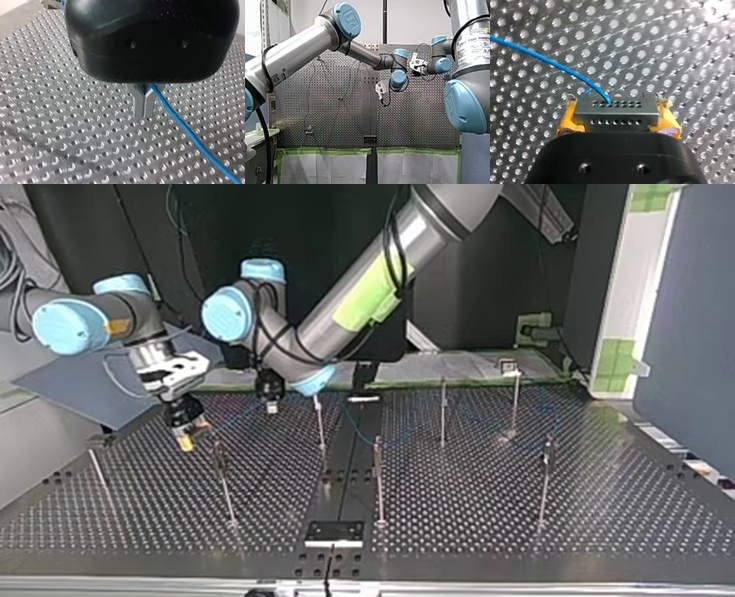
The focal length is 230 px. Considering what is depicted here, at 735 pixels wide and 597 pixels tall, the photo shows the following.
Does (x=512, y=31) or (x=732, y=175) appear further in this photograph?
(x=732, y=175)

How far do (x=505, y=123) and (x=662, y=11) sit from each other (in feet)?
0.790

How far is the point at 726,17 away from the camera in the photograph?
0.875 feet

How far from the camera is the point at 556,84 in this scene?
0.291 m

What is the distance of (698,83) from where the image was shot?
0.941 ft

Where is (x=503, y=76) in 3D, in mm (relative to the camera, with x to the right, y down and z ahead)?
(-134, -18, 287)

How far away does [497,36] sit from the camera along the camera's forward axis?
0.902 feet

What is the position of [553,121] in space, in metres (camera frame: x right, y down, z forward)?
(-0.077, 0.039, 0.302)

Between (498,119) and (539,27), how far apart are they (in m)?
0.130

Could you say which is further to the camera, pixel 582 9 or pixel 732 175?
pixel 732 175

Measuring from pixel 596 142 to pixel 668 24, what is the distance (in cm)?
22.4

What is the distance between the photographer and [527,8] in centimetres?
26.7

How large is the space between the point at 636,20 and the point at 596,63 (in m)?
0.071

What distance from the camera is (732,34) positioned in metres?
0.270

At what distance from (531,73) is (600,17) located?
107 mm

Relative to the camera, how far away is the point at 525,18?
0.883 ft

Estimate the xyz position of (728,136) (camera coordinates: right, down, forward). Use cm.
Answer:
(15.2, 5.9, 30.0)

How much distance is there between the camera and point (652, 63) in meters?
0.287

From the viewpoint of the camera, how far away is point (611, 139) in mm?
88
